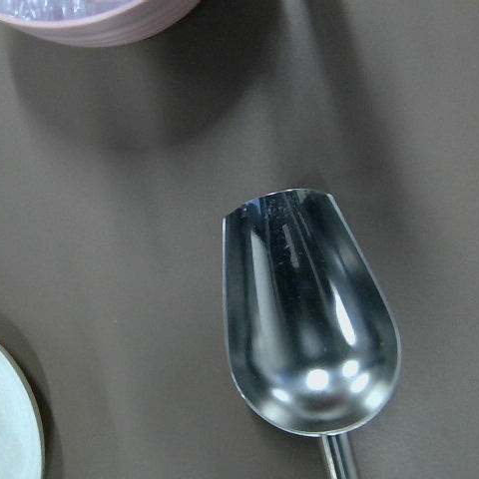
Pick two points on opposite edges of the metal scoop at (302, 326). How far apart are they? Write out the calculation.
Physical span ≈ 14.4 cm
Opposite edges: (247, 202), (349, 430)
Span in the image = √((349 - 247)² + (430 - 202)²) = 250 px
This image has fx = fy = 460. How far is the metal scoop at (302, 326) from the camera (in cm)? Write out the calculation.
Depth = focal length × physical span / span in the image = 460 × 14.4 / 250 = 26.5 cm
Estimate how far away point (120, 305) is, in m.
0.328
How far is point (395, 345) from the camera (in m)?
0.265
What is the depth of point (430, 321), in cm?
29.0
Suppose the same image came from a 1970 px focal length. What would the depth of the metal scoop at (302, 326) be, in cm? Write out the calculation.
Depth = focal length × physical span / span in the image = 1970 × 14.4 / 250 = 113.5 cm
